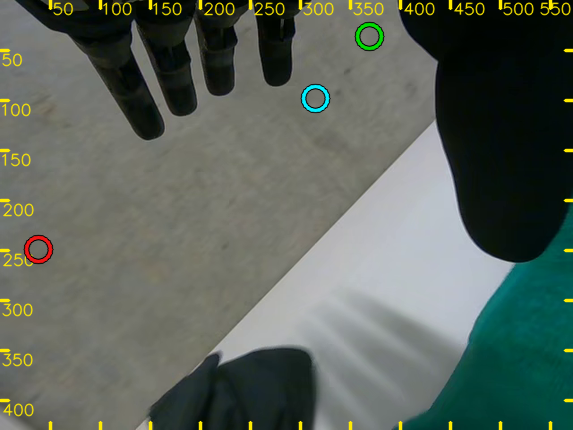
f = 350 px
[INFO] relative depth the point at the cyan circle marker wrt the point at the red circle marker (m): 0.095
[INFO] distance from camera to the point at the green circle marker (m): 0.594
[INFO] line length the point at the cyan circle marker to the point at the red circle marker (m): 0.465
